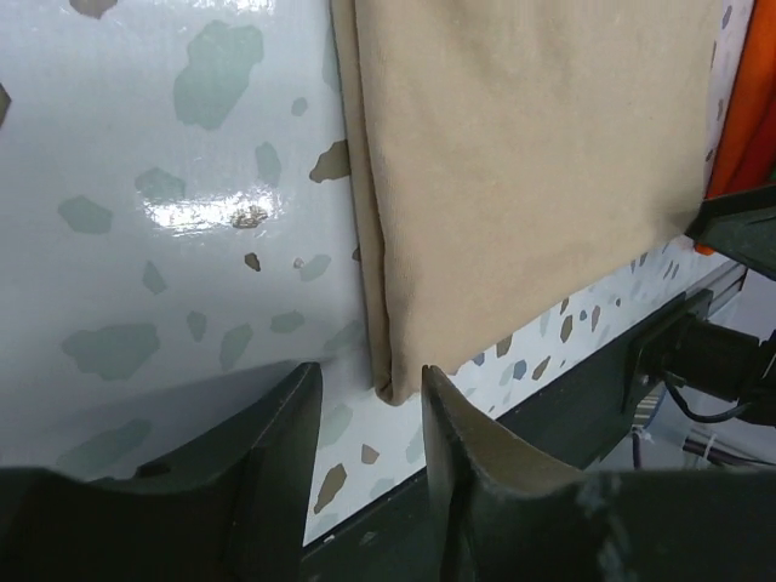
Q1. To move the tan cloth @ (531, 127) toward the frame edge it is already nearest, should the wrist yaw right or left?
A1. left

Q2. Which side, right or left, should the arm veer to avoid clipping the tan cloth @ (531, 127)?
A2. left

